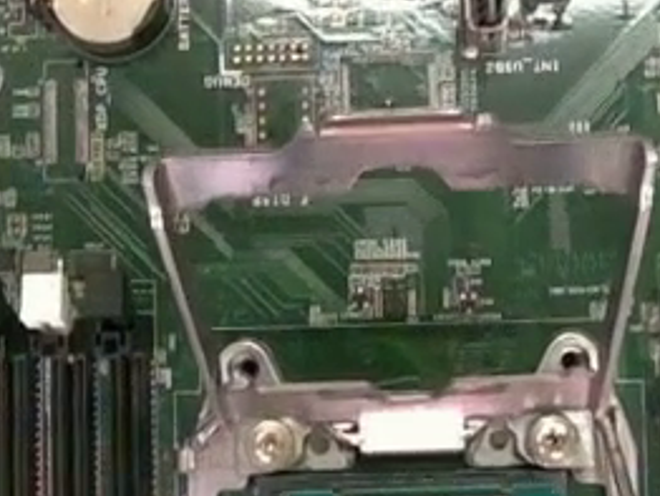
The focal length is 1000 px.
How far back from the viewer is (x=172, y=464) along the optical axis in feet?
0.562

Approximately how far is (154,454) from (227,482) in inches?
0.53

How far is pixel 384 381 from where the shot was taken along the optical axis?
6.71 inches

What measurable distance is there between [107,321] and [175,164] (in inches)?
1.12

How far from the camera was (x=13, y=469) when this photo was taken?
0.171 meters

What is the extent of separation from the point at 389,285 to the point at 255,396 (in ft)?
0.096

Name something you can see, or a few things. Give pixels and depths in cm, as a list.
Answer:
- cpu cover (411,139): 17.2 cm

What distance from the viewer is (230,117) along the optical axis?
17.6 centimetres

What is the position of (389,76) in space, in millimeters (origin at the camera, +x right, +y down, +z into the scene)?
(10, -30, 174)

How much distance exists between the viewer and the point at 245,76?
0.577ft

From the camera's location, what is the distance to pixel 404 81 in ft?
0.571

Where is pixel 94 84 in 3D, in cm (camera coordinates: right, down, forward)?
(-4.1, -2.9, 17.8)

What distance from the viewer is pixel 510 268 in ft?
0.559

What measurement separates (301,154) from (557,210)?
0.148ft

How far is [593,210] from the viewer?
0.170 meters
